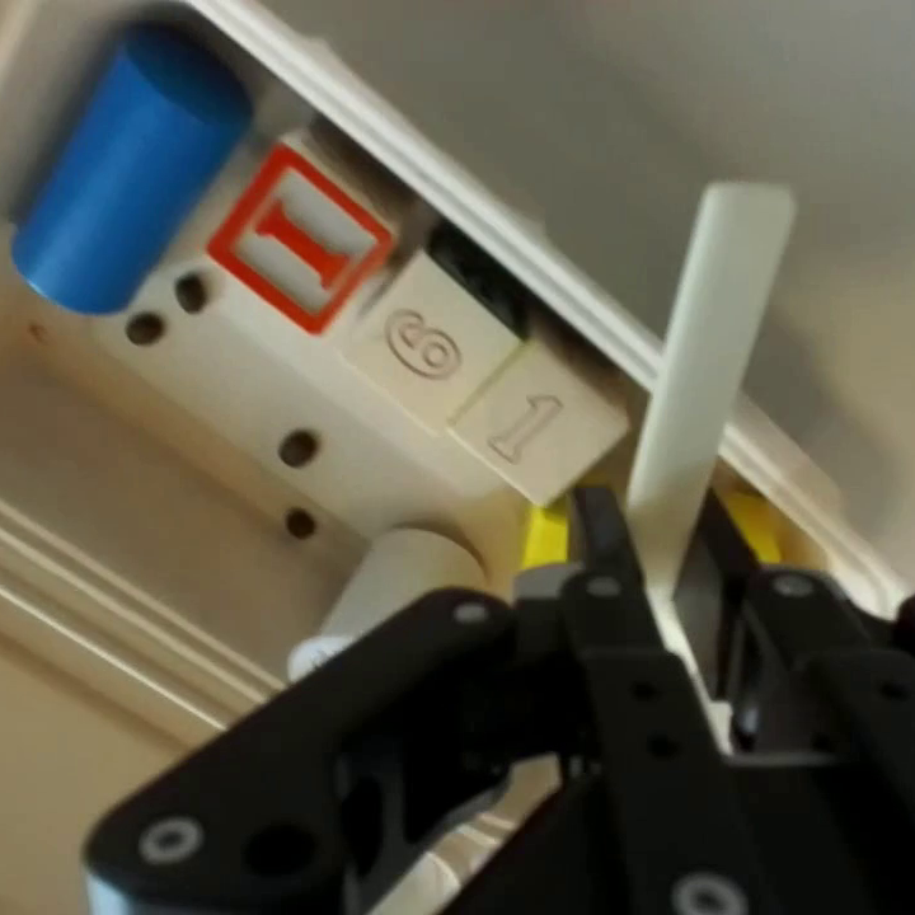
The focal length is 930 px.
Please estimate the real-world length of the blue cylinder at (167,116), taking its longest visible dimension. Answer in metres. 0.066 m
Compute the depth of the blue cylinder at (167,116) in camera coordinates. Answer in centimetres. 18.8 cm
